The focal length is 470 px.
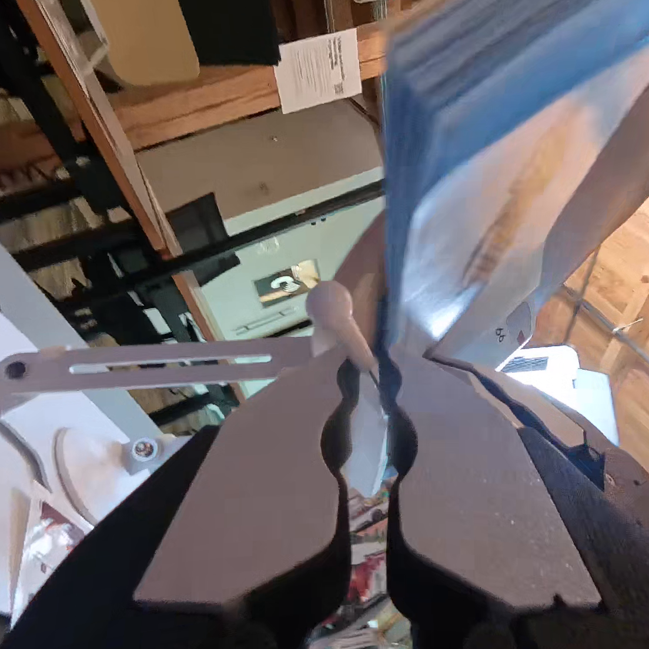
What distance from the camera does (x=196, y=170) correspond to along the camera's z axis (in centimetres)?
442.8

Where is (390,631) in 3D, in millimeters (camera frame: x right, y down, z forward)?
(114, 522, 732)

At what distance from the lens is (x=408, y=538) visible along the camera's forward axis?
6.8 cm

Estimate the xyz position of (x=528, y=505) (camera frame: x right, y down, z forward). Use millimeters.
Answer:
(34, 30, 72)

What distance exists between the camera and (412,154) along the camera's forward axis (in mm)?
99

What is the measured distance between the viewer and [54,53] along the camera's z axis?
119.2 centimetres

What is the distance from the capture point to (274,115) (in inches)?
210.93

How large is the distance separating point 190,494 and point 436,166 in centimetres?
7.9

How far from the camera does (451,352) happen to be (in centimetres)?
24.4

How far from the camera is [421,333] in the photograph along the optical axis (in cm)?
18.2

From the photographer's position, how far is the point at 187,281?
1690mm

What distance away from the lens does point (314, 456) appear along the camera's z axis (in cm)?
8.6

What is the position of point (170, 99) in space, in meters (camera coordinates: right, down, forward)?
(-0.659, -0.970, 2.344)
